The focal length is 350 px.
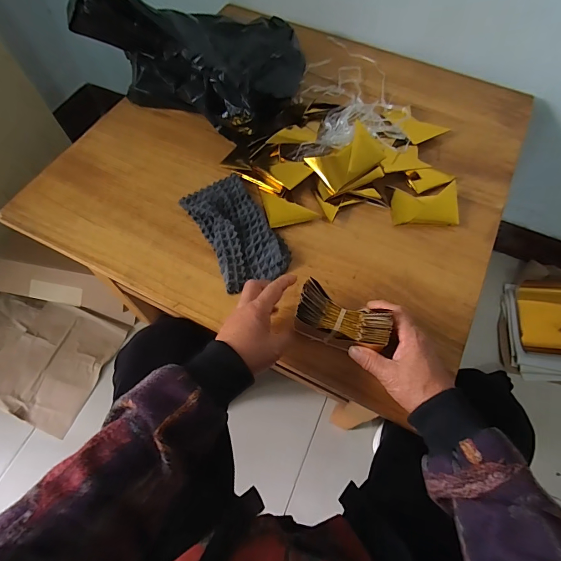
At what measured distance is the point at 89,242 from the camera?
1.646ft

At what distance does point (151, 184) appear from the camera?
55.6 centimetres

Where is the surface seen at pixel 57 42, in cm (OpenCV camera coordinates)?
(-66.9, -71.4, 106.3)

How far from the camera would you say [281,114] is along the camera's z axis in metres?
0.625

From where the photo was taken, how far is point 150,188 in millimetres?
551

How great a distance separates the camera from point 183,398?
0.297 metres

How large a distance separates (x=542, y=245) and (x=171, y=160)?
962mm

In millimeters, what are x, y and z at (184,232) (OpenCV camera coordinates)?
(-139, -70, 514)

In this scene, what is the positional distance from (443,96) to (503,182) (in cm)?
21.3

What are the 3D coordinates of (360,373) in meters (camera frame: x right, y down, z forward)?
(0.094, 0.109, 0.416)

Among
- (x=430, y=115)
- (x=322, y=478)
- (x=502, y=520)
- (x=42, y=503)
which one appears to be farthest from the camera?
(x=322, y=478)

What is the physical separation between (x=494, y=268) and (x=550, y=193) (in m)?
0.232

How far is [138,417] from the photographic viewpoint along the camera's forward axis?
0.965 feet

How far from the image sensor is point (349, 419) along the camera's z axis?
80.6 cm

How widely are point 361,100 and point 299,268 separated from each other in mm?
356

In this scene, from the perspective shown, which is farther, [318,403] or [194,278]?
[318,403]

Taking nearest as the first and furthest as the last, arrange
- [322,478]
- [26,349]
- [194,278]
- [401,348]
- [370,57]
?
[401,348] → [194,278] → [370,57] → [322,478] → [26,349]

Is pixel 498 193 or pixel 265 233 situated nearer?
pixel 265 233

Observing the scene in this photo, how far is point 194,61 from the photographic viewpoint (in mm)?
537

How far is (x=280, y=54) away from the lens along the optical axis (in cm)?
61.1

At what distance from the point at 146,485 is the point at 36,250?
0.753 meters

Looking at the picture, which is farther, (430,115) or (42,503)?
(430,115)

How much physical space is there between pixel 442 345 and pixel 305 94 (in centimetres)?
49.5
